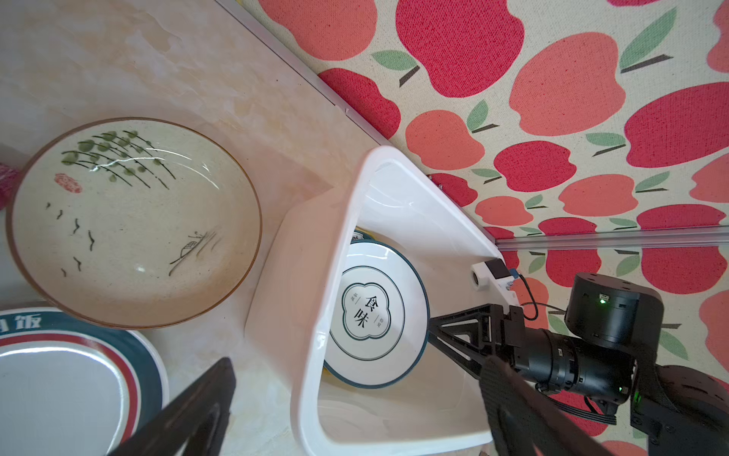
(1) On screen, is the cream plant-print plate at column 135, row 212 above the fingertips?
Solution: Yes
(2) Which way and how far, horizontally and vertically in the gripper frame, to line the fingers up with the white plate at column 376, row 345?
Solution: Right 1.8 centimetres, then down 14.9 centimetres
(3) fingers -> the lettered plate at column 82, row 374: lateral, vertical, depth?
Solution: Left 22.7 centimetres, then down 10.9 centimetres, then forward 7.1 centimetres
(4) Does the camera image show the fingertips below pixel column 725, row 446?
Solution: No
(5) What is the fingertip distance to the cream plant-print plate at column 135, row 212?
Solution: 26.2 centimetres
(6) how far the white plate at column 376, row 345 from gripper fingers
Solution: 19.8 centimetres
